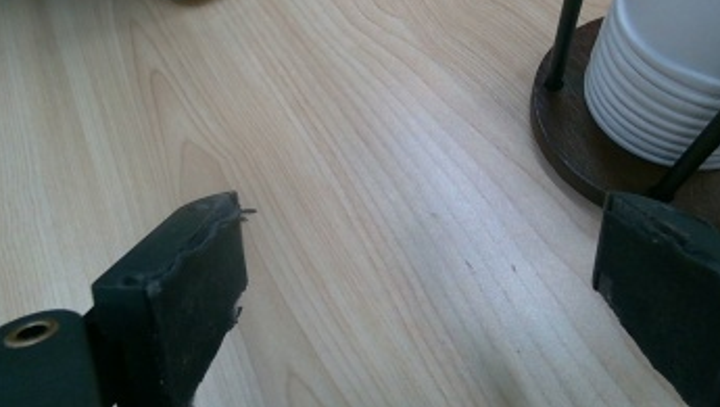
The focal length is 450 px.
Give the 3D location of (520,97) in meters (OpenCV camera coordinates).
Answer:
(0.076, -0.050, 0.209)

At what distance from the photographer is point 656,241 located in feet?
0.248

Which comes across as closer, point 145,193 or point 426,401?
point 426,401

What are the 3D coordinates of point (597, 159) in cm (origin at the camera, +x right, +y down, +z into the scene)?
(9.6, -1.8, 17.7)

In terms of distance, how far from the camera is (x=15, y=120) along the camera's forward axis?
26.0 cm

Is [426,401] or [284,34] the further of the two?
[284,34]

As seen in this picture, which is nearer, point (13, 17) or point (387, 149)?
point (387, 149)

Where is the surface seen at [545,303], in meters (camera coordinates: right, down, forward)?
(0.070, 0.038, 0.167)

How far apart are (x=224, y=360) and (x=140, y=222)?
8.0cm

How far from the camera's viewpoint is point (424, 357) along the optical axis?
0.167 m

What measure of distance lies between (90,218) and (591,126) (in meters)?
0.231

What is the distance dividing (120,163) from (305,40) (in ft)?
0.379

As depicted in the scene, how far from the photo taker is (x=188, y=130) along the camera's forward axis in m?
0.234

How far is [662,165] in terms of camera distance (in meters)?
0.169

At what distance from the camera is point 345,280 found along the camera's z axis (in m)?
0.185

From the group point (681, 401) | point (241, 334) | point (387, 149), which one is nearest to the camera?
point (681, 401)

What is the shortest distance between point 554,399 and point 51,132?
27.4cm

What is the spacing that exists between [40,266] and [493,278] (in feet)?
0.662

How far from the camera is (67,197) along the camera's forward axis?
0.229m

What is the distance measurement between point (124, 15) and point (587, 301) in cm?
30.2

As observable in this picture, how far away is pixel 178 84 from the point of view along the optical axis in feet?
0.820

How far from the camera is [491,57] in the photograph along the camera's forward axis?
22.2cm

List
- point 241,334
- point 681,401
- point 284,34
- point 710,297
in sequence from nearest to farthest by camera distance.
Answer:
1. point 710,297
2. point 681,401
3. point 241,334
4. point 284,34
